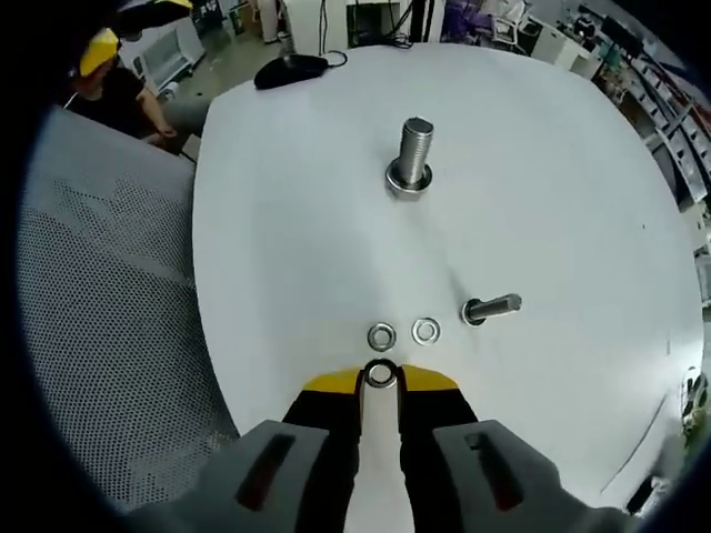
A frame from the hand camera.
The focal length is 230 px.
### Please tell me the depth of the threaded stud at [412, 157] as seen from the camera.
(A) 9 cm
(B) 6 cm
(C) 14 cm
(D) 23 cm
(C) 14 cm

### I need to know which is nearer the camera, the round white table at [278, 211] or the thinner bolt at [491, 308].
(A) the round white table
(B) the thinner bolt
(B) the thinner bolt

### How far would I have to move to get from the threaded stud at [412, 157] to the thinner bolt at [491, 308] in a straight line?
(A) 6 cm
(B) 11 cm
(B) 11 cm

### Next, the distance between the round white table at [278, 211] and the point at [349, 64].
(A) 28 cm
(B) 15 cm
(A) 28 cm

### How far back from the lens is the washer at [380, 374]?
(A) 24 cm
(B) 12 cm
(B) 12 cm

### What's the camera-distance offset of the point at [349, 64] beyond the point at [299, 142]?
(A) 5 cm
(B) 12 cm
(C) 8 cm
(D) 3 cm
(A) 5 cm

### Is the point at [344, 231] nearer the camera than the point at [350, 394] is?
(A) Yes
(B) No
(B) No

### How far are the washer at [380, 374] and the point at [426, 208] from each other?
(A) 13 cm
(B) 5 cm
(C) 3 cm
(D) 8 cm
(A) 13 cm

